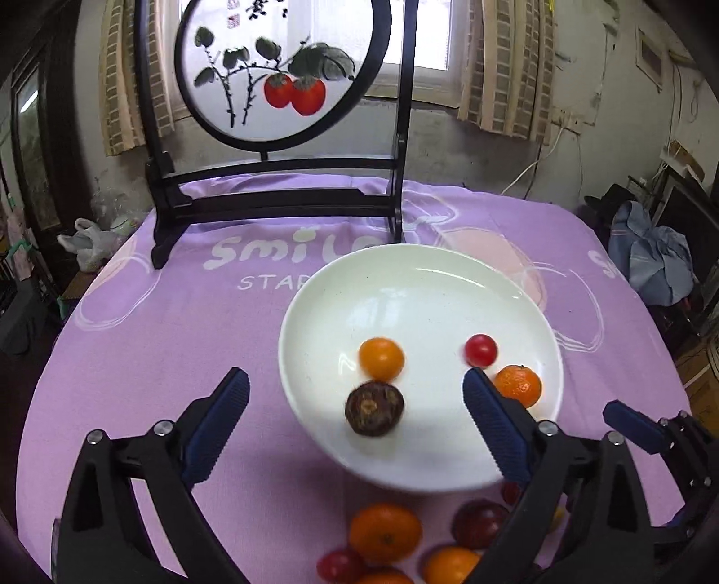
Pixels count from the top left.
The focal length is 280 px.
I want to know how far pixel column 410, row 316 is from the camera.
0.271 m
Pixel column 158, row 273 — depth?
0.316 m
Let me know the depth of pixel column 252, row 118.
0.270 m
If I drew a straight line from pixel column 524, row 100 to pixel column 503, row 110, how long would it be?
0.123 m
